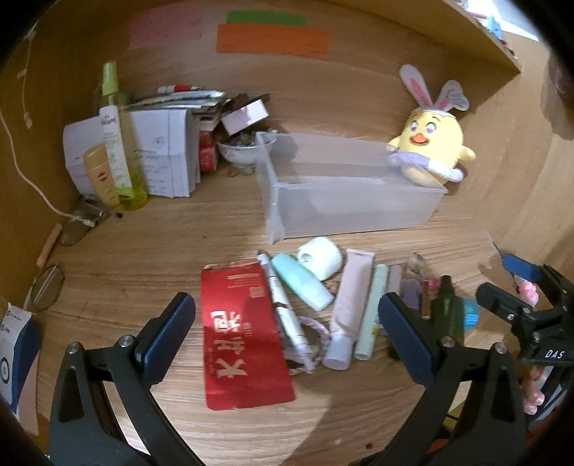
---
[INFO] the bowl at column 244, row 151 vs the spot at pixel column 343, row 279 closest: spot at pixel column 343, row 279
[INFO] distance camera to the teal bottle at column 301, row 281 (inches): 7.8
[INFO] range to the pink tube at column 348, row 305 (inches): 7.2
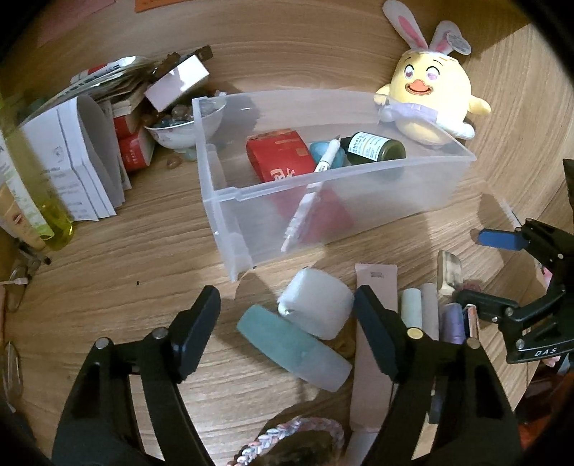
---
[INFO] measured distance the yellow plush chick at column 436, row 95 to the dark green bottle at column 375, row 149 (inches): 7.5
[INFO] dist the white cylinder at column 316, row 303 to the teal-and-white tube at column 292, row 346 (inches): 1.2
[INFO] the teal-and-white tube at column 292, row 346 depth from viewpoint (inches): 4.3
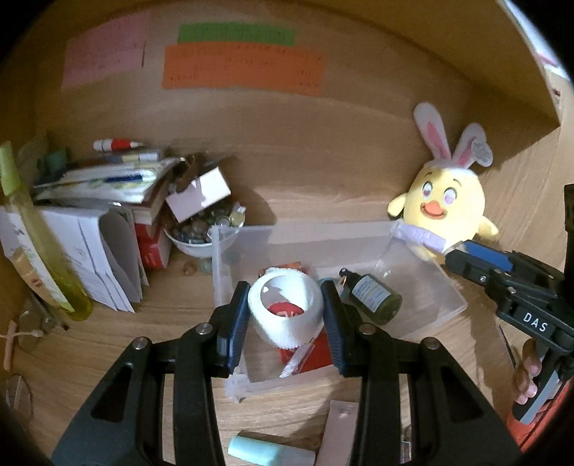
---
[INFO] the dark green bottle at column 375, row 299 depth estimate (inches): 8.4
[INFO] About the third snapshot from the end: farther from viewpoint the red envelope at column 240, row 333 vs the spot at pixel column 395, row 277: spot at pixel column 395, row 277
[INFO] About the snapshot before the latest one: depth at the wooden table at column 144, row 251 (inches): 6.2
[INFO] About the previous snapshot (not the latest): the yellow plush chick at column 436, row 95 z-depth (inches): 8.8
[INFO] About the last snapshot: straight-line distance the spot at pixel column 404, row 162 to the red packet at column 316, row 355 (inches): 13.7
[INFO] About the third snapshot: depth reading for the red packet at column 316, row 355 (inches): 7.5
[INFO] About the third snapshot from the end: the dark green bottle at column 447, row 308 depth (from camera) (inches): 6.2
